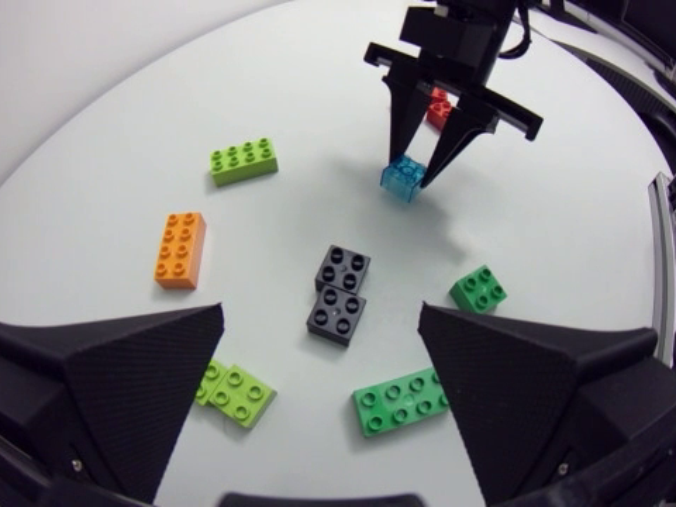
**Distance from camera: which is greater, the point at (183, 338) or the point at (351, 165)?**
the point at (351, 165)

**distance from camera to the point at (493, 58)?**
~7.5 inches

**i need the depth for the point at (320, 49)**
~17.6 inches

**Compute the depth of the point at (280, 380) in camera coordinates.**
~8.1 inches

